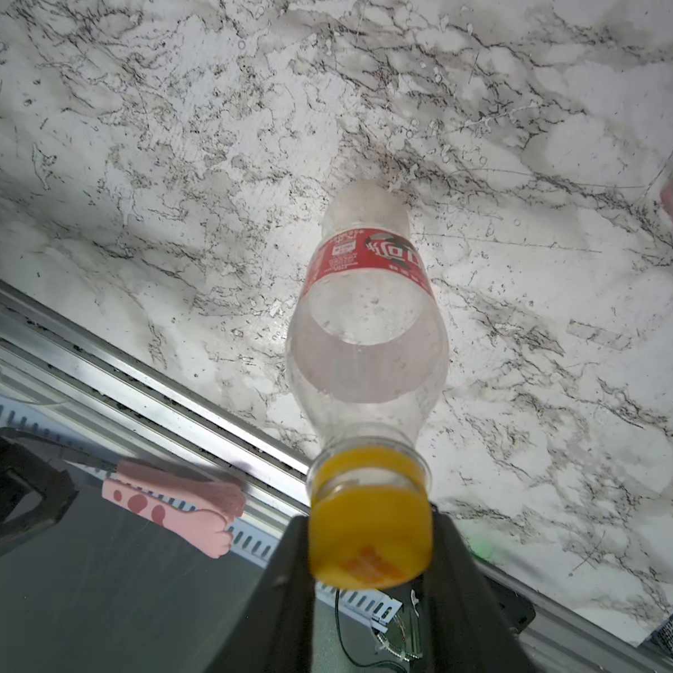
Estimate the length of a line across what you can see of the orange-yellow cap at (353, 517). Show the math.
True size ≈ 2.5 cm
Edge pixels: (310, 517), (431, 517)
Apparent size = 431 - 310 = 121 px
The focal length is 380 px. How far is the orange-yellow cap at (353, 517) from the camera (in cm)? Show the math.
Depth = focal length × true size / apparent size = 380 × 2.5 / 121 = 7.9 cm
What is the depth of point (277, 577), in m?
0.07
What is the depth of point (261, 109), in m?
0.28
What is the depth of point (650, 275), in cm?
31.3
